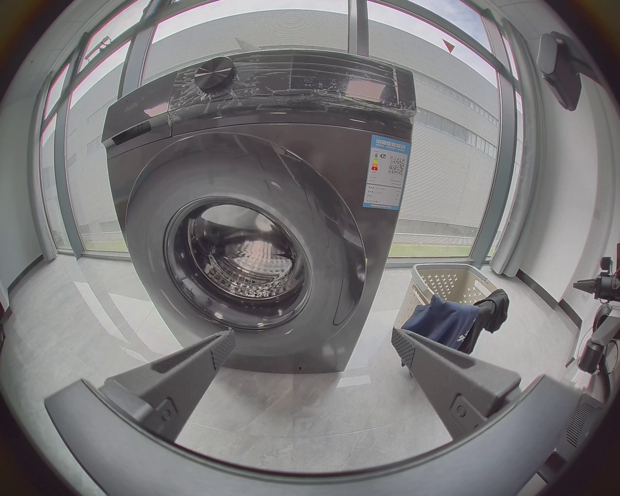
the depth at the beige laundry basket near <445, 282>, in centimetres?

62.7

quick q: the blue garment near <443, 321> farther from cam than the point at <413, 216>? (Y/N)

N

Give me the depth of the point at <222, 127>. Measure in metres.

0.188

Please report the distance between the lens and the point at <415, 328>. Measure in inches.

18.2

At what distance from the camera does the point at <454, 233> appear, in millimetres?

1209

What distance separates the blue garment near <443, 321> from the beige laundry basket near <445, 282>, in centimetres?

34.4

